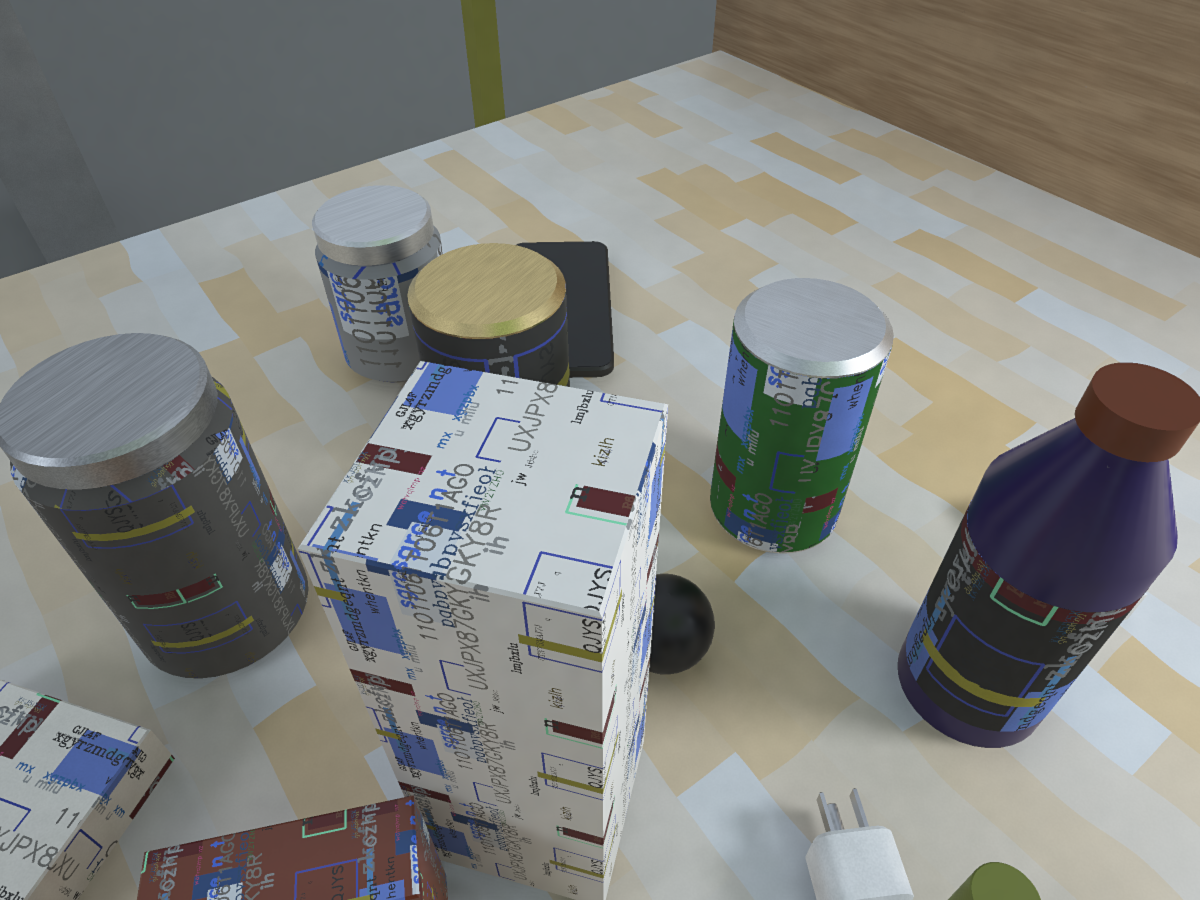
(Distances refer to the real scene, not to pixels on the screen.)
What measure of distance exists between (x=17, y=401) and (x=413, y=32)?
2.829 metres

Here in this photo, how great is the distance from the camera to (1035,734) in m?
0.347

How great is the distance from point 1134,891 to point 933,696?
92mm

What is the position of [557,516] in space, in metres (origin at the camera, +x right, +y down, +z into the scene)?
(-0.009, 0.015, 0.184)

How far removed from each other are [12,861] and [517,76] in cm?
252.6

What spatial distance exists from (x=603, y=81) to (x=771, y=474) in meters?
2.351

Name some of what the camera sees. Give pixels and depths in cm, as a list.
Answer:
- plug (855, 859): 28.7 cm
- can (795, 410): 34.2 cm

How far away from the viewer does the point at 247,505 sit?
12.81 inches

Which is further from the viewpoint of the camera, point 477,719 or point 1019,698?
point 1019,698

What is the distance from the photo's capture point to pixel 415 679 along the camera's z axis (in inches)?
8.22

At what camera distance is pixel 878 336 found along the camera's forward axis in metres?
0.338

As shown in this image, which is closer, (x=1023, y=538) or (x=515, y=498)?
(x=515, y=498)

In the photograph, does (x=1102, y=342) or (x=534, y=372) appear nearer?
(x=534, y=372)

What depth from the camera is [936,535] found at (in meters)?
0.421

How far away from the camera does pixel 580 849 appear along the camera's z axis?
0.264 meters

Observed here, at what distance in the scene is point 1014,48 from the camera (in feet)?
2.085

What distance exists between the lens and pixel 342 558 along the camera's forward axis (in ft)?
0.580

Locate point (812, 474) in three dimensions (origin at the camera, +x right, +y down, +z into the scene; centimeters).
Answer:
(9.4, 1.1, 36.8)
